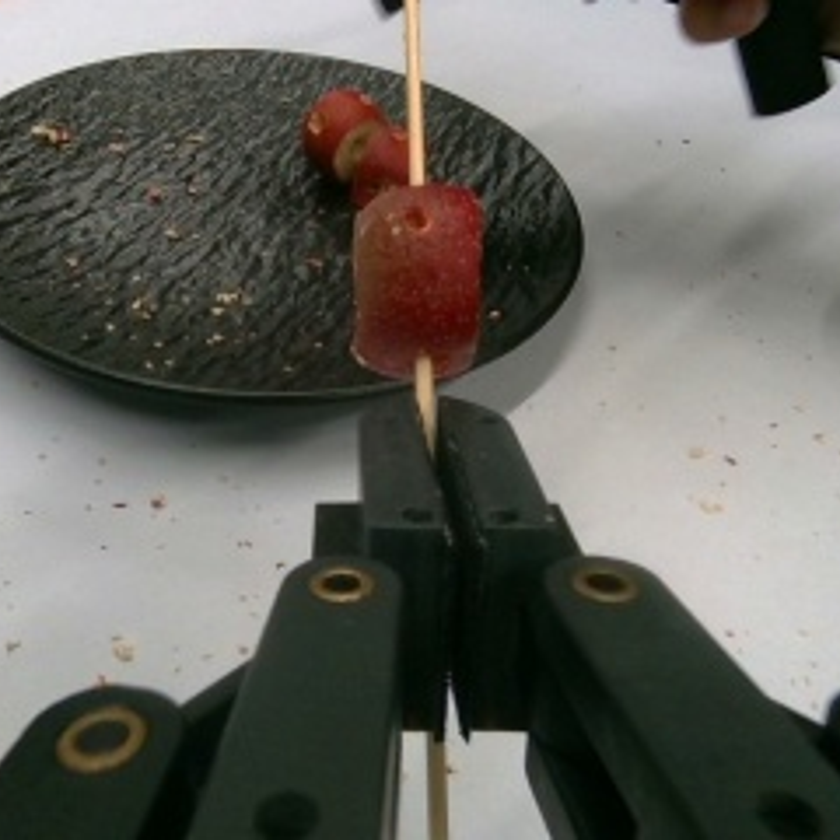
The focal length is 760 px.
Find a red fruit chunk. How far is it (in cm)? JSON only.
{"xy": [418, 229], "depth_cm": 9.7}
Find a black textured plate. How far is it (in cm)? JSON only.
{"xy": [134, 222], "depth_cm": 24.3}
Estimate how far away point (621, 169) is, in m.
0.33
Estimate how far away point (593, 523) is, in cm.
19.2
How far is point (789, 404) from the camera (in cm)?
23.2
